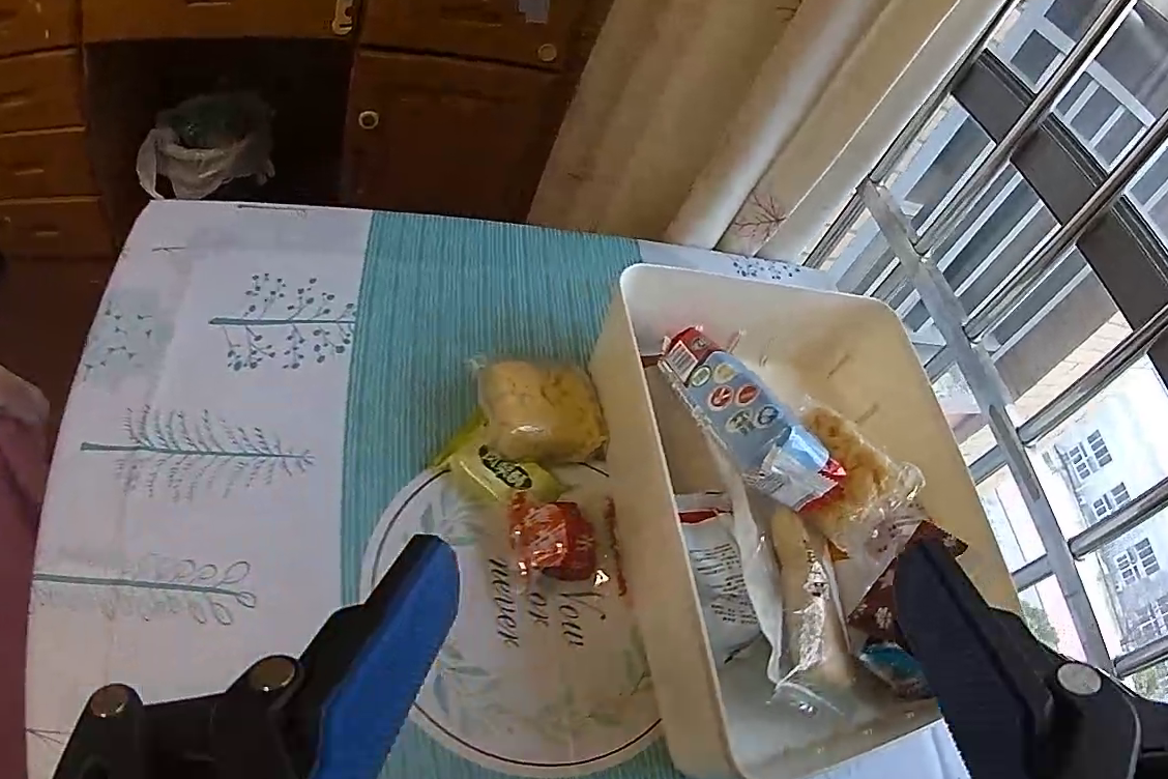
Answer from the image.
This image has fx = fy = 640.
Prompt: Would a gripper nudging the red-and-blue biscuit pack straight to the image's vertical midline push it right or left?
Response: left

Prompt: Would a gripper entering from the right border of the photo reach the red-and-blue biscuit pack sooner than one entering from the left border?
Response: yes

